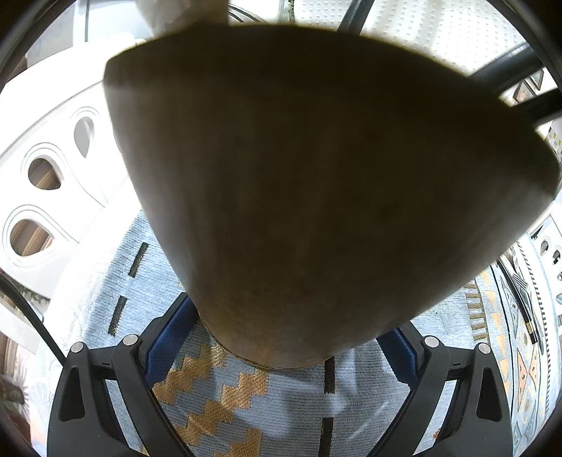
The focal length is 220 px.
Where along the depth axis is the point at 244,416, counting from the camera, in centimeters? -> 7.8cm.
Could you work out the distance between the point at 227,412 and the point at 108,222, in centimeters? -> 16.1cm.
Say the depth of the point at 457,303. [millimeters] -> 133mm.
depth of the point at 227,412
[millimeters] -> 78mm.
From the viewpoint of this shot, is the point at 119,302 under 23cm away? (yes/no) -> Yes.
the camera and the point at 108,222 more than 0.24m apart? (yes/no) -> No.
